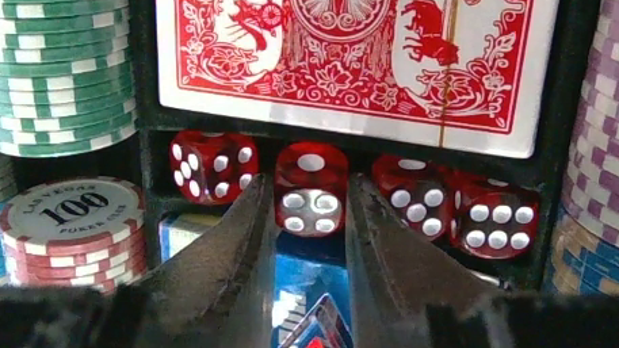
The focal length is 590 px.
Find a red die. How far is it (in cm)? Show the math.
Pixel: (210, 157)
Endpoints: (172, 167), (258, 167)
Span in the image = 258 − 172 = 86 px
True span ≈ 2.3 cm
Distance from the camera = focal length × true span ÷ span in the image = 590 × 2.3 ÷ 86 = 15.8 cm
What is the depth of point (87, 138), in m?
0.14
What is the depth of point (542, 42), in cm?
11.8
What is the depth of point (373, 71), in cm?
13.0
